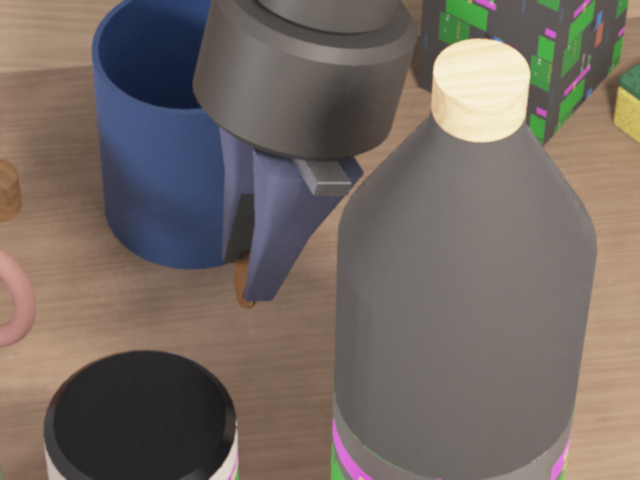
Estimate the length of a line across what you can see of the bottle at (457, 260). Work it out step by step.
Physical size ≈ 8.6 cm
Endpoints: (337, 257), (595, 264)
Apparent size = sqrt((595 - 337)^2 + (264 - 257)^2) = 258 px
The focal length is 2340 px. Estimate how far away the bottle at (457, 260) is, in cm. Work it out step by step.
Depth = focal length * physical size / apparent size = 2340 * 8.6 / 258 = 78.0 cm
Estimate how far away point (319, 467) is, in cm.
101.5
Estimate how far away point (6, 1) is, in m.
1.213
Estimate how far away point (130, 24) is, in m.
1.071
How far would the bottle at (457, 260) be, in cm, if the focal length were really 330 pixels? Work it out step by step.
Depth = focal length * physical size / apparent size = 330 * 8.6 / 258 = 11.0 cm
